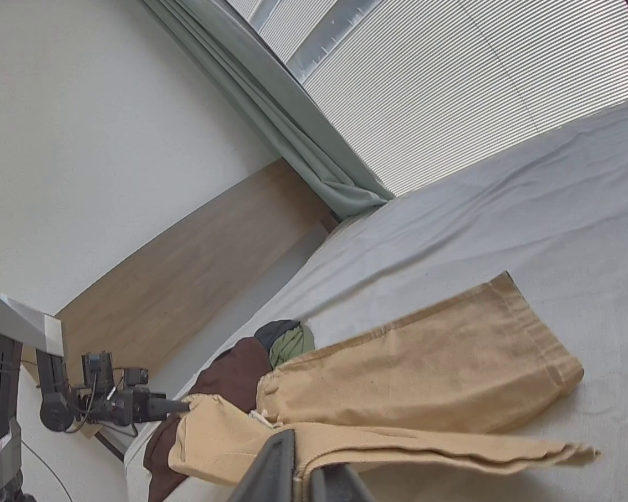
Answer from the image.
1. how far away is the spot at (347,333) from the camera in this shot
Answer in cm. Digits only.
55.0
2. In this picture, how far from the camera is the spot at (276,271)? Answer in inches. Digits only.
50.5
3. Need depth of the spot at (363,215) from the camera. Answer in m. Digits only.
1.351
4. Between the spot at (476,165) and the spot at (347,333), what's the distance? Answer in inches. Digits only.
31.9
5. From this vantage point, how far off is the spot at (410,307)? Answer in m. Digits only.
0.488
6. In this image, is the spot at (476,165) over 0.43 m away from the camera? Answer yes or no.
Yes.
